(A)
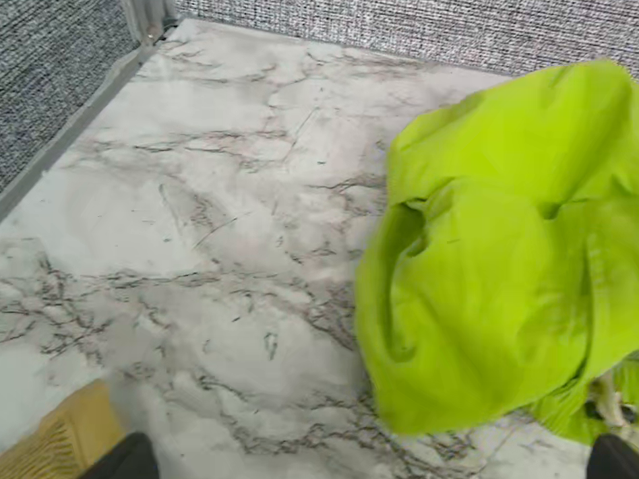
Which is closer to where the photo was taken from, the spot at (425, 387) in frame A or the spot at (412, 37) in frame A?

Depth-wise, of the spot at (425, 387) in frame A and the spot at (412, 37) in frame A, the nearer is the spot at (425, 387) in frame A.

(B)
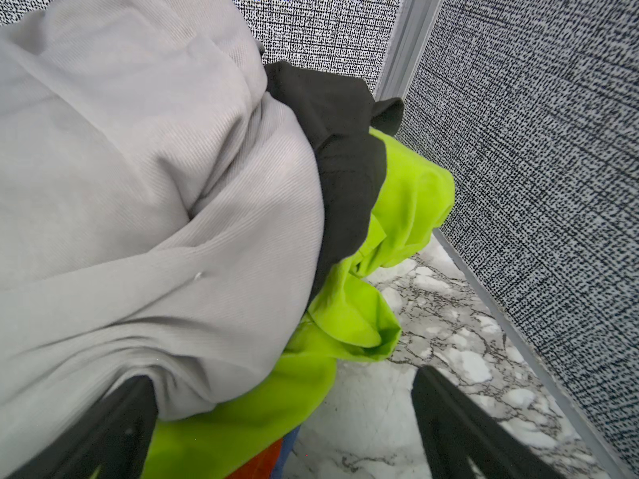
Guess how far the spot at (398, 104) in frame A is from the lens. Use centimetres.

The spot at (398, 104) in frame A sits 43.9 centimetres from the camera.

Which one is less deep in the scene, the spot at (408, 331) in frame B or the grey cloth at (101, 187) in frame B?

When the spot at (408, 331) in frame B and the grey cloth at (101, 187) in frame B are compared by distance to the camera, the closer is the grey cloth at (101, 187) in frame B.

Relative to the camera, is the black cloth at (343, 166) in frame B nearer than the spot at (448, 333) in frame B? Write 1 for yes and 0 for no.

1

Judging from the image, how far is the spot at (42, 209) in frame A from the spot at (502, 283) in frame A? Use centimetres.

The straight-line distance between the spot at (42, 209) in frame A and the spot at (502, 283) in frame A is 32.2 centimetres.

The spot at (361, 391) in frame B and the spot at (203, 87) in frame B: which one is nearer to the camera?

Of the spot at (361, 391) in frame B and the spot at (203, 87) in frame B, the one in front from the camera's view is the spot at (203, 87) in frame B.

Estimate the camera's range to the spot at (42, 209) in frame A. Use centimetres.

The camera is separated from the spot at (42, 209) in frame A by 35.4 centimetres.

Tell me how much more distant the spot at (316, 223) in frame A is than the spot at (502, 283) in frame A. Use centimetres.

The additional distance from the camera to the spot at (316, 223) in frame A, beyond the spot at (502, 283) in frame A, is 13.4 centimetres.

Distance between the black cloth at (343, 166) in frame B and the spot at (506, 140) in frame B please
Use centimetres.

The Euclidean distance from the black cloth at (343, 166) in frame B to the spot at (506, 140) in frame B measures 27.7 centimetres.

